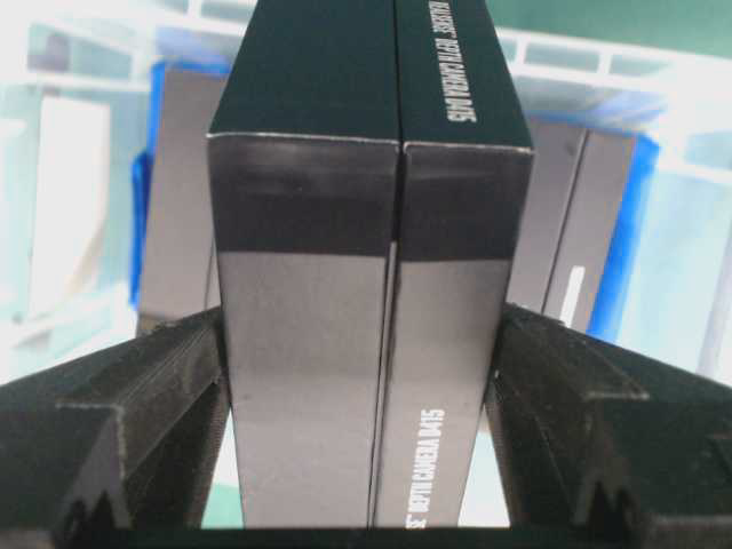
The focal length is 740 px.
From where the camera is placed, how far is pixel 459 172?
0.107m

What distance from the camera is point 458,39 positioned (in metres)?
0.134

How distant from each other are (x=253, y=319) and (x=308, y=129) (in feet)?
0.117

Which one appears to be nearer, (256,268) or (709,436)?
(709,436)

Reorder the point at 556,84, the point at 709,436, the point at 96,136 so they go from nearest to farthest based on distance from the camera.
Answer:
the point at 709,436
the point at 556,84
the point at 96,136

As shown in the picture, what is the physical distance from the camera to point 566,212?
1.029ft

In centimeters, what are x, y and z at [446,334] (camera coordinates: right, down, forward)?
(1.5, 0.9, 12.8)

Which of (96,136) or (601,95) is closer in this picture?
(601,95)

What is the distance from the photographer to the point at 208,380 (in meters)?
0.131

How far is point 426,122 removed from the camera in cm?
10.8

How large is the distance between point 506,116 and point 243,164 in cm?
4.0

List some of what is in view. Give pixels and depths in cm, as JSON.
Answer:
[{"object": "box", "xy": [366, 229], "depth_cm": 11.2}]

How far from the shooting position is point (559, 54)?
0.266 metres

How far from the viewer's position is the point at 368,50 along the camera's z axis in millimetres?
127

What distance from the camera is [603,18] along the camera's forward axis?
1.320ft

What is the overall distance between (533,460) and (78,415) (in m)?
0.073

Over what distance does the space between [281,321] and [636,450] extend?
0.063 metres

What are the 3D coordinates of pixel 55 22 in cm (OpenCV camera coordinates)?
(-12.9, -11.1, 31.4)
